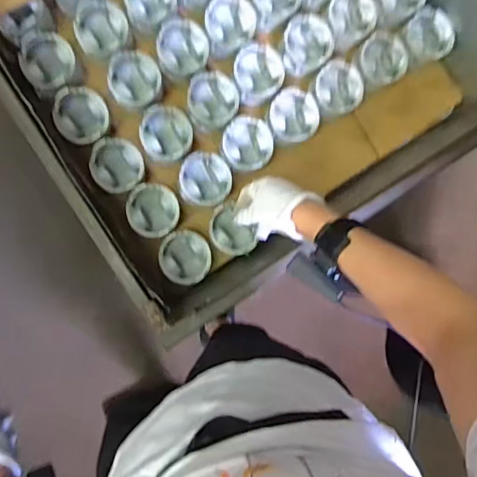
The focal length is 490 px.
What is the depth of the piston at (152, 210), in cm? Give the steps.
Opposite edges: (152, 183), (152, 238)
Actual size ~ 10.1 cm
Size in the image = 238 - 183 = 55 px
Distance = focal length * actual size / size in the image = 490 * 10.1 / 55 = 90.0 cm
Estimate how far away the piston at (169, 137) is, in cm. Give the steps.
Opposite edges: (166, 105), (166, 163)
Actual size ~ 10.3 cm
Size in the image = 163 - 105 = 58 px
Distance = focal length * actual size / size in the image = 490 * 10.3 / 58 = 87.0 cm
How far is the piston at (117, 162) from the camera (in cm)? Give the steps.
Opposite edges: (116, 137), (116, 194)
Actual size ~ 10.1 cm
Size in the image = 194 - 137 = 57 px
Distance = focal length * actual size / size in the image = 490 * 10.1 / 57 = 86.8 cm
